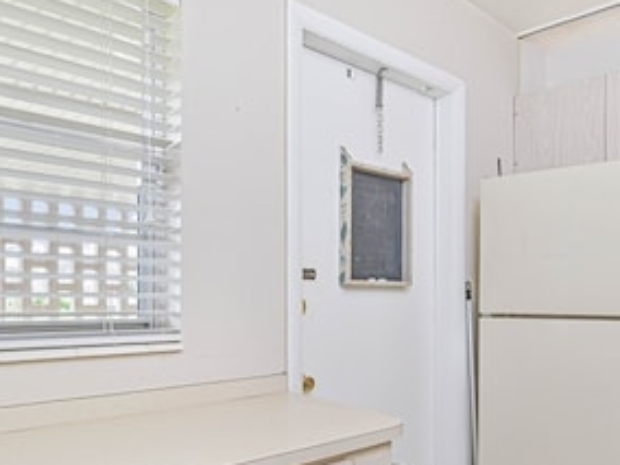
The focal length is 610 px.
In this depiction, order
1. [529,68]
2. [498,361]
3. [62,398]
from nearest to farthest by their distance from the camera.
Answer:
1. [62,398]
2. [498,361]
3. [529,68]

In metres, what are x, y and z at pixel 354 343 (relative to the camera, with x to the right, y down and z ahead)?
(0.18, 0.42, 2.27)

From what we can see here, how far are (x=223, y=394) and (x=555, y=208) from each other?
4.42 feet

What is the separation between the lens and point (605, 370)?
1929mm

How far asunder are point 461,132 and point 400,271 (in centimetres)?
67

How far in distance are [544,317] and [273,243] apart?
3.43ft

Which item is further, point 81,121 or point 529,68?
point 529,68

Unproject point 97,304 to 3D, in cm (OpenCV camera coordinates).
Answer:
(-51, 19, 165)

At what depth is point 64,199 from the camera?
164 cm

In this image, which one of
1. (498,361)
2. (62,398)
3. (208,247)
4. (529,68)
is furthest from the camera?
(529,68)

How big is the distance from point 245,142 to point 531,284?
1.15 metres

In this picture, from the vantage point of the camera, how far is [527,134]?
9.17 feet

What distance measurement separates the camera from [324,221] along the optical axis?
2.26 metres

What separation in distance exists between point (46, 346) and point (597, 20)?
2.65 m

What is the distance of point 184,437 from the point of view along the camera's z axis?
131cm

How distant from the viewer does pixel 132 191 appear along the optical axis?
5.72 feet

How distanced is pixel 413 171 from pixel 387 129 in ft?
0.68

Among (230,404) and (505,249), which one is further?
(505,249)

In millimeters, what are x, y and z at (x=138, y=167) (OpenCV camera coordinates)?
(-422, -157, 1768)

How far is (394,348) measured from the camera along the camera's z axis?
7.83ft

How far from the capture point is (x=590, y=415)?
6.42 ft

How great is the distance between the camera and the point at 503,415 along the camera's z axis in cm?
225

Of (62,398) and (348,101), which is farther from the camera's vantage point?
(348,101)
